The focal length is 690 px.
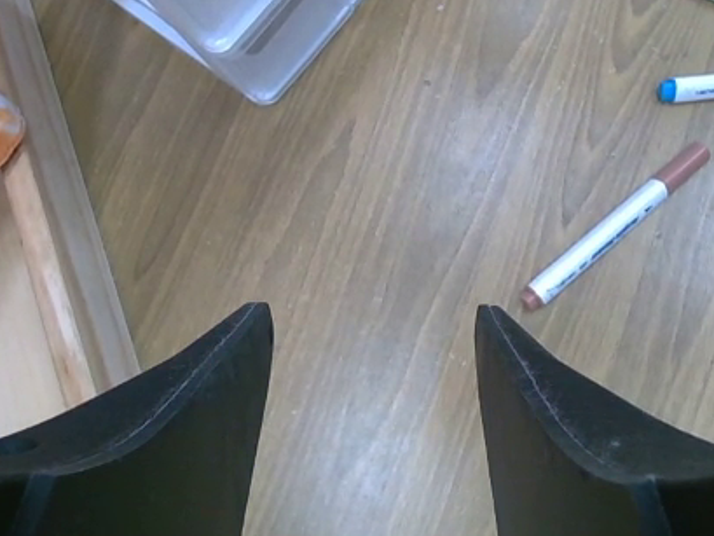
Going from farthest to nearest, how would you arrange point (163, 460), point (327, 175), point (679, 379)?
point (327, 175) > point (679, 379) > point (163, 460)

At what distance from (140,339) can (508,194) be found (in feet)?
0.715

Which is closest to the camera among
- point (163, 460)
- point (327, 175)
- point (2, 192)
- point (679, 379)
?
point (163, 460)

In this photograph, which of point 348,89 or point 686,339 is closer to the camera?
point 686,339

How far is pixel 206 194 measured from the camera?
39.4 cm

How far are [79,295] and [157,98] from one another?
127 millimetres

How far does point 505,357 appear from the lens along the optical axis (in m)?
0.111

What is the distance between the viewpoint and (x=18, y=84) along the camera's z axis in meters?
0.376

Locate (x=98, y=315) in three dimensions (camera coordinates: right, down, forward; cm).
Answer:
(-13.4, 2.4, 36.5)

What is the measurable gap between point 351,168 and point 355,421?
0.137 meters

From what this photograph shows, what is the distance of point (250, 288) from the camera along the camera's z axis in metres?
0.381

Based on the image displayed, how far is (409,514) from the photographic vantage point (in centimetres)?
35.0

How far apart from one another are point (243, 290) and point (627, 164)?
0.218 metres

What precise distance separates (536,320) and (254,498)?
174mm

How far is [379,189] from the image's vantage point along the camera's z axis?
375 millimetres

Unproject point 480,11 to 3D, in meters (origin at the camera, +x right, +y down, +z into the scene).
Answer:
(0.070, -0.146, 0.378)

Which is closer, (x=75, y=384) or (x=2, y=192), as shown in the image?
(x=75, y=384)

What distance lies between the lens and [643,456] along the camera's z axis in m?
0.069

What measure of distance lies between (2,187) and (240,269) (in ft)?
0.501

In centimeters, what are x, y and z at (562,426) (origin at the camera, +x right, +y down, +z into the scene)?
(2.5, 1.9, 8.2)

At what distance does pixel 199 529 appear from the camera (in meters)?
0.102

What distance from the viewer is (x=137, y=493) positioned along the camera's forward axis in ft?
0.260
